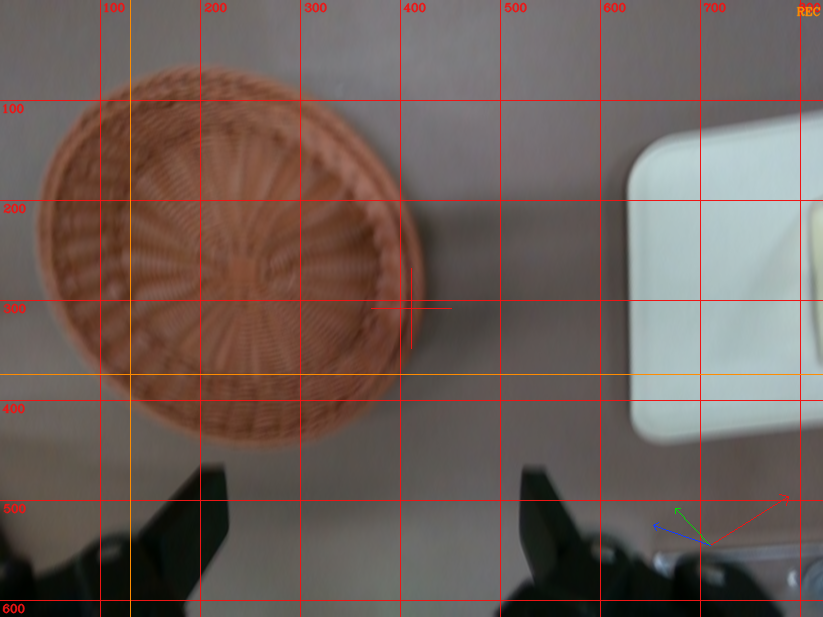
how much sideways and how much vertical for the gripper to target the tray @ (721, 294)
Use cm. Approximately 27.1 centimeters right and 2.7 centimeters up.
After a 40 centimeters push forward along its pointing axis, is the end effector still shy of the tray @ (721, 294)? No
